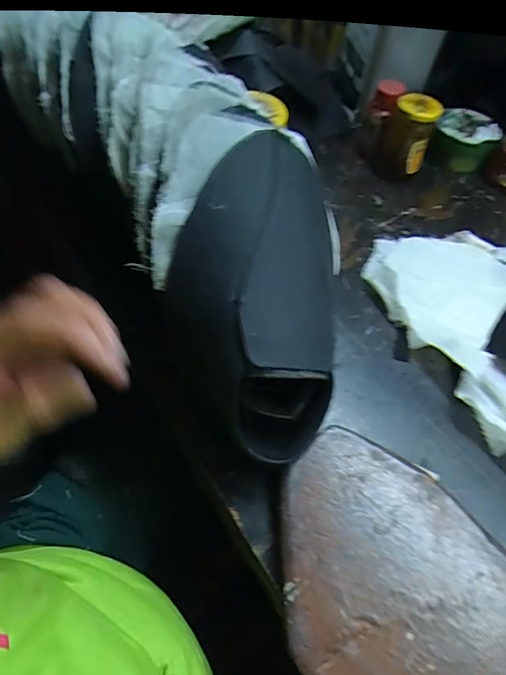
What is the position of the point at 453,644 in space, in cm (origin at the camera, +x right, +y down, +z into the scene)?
(13.9, 21.3, 27.9)

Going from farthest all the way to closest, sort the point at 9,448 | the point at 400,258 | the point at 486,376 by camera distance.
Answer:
the point at 400,258 → the point at 486,376 → the point at 9,448

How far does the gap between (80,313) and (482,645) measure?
0.346 metres

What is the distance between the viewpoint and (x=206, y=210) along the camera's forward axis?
0.303 meters

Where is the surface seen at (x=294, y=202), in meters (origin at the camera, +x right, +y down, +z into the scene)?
(0.034, -0.110, 0.329)

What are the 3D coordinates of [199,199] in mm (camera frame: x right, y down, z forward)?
(-41, -105, 306)

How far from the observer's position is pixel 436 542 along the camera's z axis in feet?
1.032

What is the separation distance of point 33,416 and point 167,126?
0.843ft

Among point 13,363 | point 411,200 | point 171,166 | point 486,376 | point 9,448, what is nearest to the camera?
point 13,363

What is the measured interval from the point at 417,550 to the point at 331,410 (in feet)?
0.435

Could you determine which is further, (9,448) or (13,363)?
(9,448)

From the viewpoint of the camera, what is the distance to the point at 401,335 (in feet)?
1.455

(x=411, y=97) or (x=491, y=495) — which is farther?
(x=411, y=97)

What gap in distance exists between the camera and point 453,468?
37.0cm

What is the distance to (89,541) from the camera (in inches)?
16.18

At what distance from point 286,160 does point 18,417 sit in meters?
0.266

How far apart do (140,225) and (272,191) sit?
0.417 ft

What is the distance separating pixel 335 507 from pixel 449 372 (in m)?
0.193

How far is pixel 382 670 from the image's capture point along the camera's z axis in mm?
269

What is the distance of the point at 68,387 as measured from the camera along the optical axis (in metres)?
0.209

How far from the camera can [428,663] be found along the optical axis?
0.895 ft

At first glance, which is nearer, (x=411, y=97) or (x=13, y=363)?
(x=13, y=363)

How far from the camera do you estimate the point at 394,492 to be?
0.334 m
